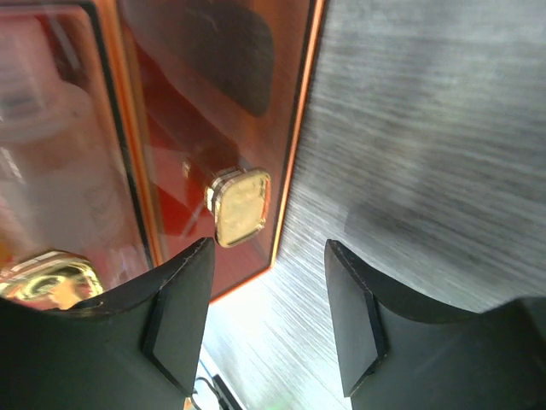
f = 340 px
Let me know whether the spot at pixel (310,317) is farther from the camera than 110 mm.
yes
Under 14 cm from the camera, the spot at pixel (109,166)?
yes
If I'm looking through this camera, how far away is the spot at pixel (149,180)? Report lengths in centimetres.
11.7 cm
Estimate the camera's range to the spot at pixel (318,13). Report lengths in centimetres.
11.7 cm
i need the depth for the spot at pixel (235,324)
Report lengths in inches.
13.7 in
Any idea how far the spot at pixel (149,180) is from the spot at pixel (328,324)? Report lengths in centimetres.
13.8 cm
